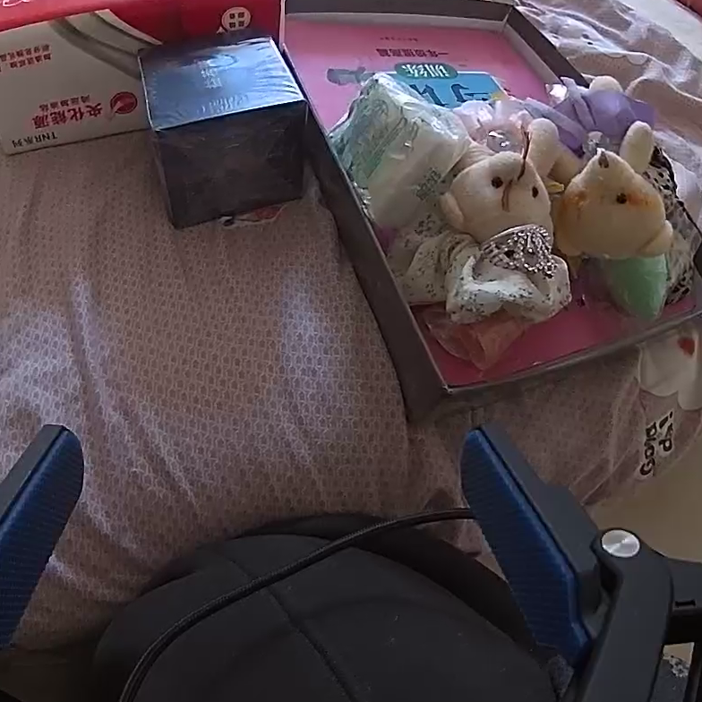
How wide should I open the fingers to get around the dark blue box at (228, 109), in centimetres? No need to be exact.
7 centimetres
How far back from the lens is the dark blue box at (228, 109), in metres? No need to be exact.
0.24 metres
